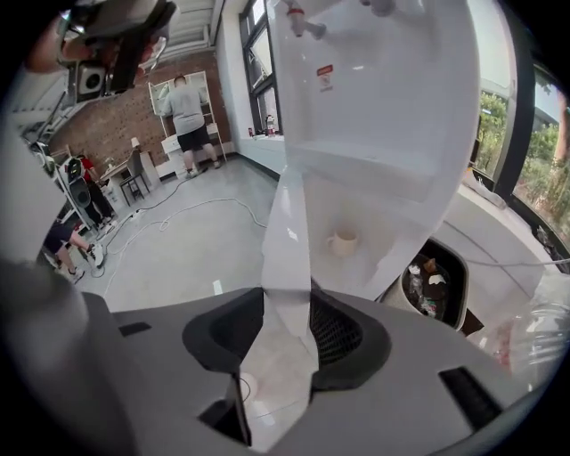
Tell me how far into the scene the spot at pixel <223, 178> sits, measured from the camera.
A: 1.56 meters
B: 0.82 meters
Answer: A
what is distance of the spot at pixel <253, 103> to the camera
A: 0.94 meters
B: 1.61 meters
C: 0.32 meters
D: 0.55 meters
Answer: B
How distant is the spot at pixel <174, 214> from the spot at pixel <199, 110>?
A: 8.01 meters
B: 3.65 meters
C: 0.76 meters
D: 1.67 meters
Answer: D
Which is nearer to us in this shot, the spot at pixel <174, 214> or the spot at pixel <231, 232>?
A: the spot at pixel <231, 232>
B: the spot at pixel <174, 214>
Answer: A
